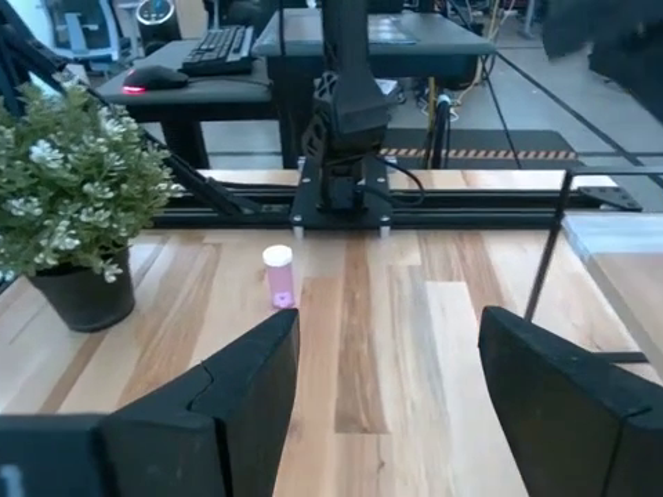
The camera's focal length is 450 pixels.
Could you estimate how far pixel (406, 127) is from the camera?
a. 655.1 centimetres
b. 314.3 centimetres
b
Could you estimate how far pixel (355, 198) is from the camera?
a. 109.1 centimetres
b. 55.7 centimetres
b
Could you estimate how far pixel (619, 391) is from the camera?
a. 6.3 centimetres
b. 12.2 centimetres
a
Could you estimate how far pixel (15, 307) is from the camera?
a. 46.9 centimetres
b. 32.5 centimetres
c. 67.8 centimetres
a
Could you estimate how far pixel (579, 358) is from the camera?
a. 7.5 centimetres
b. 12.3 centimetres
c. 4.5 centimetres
a
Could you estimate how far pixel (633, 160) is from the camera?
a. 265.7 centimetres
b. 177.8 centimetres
a
